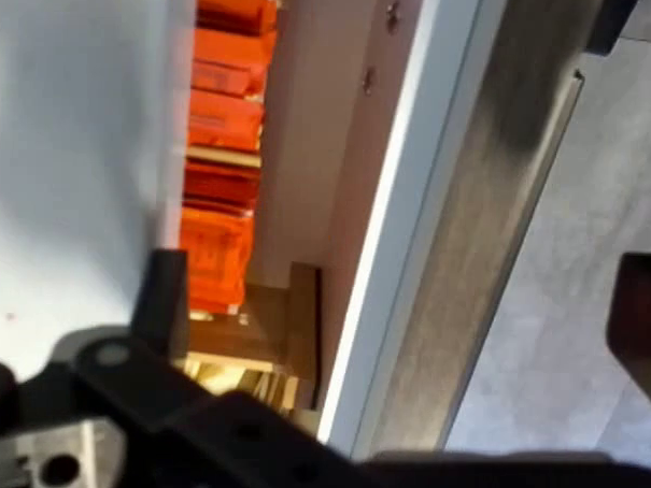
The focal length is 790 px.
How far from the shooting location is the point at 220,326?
295 millimetres

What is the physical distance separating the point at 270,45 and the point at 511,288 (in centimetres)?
107.2

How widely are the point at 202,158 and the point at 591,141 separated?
945 millimetres

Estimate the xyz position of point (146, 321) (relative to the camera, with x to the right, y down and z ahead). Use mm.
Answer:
(-29, 13, 126)

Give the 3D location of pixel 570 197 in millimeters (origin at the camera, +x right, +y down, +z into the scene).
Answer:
(343, -68, 1151)

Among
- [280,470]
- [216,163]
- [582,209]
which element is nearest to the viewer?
[280,470]

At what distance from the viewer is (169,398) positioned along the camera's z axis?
0.101 meters

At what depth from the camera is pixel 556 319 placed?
1.293 m

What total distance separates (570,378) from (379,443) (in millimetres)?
1217

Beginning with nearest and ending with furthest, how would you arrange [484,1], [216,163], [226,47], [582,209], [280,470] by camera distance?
[280,470] < [484,1] < [226,47] < [216,163] < [582,209]

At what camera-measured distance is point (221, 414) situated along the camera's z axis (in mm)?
95

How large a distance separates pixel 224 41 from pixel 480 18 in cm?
8.8

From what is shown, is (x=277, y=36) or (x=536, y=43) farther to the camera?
(x=277, y=36)

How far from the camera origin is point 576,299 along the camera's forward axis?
126.7cm

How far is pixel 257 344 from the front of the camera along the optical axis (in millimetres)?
289

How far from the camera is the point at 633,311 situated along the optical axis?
0.159 meters

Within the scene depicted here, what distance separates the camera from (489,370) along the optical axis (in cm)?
136.2

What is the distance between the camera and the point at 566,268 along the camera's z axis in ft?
4.032

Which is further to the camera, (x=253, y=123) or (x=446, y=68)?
(x=253, y=123)

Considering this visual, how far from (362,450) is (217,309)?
0.081 meters

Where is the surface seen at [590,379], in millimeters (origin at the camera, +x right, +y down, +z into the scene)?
(433, 223, 1375)

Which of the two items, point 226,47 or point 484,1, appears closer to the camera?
point 484,1
